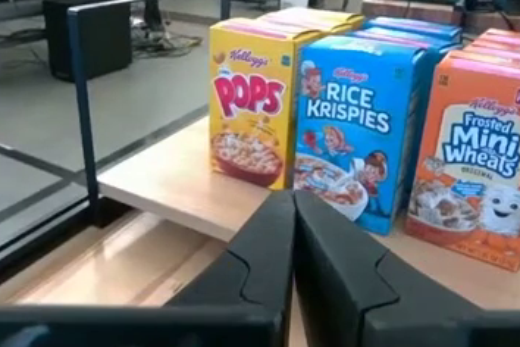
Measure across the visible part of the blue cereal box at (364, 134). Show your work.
Actual size ≈ 7.3 cm
Endpoints: (298, 126), (408, 140)
Size in pixels = √((408 − 298)² + (140 − 126)²) = 111 px
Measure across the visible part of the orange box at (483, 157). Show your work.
Actual size ≈ 12.3 cm
Endpoints: (454, 249), (514, 61)
Size in pixels = √((514 − 454)² + (249 − 61)²) = 197 px
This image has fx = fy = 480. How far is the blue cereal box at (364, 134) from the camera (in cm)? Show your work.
Depth = focal length × actual size ÷ size in pixels = 480 × 7.3 ÷ 111 = 31.6 cm
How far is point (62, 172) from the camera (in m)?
2.252
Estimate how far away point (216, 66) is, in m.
0.363
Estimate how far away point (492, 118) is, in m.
0.268
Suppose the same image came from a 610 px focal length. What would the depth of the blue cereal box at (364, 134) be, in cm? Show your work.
Depth = focal length × actual size ÷ size in pixels = 610 × 7.3 ÷ 111 = 40.1 cm
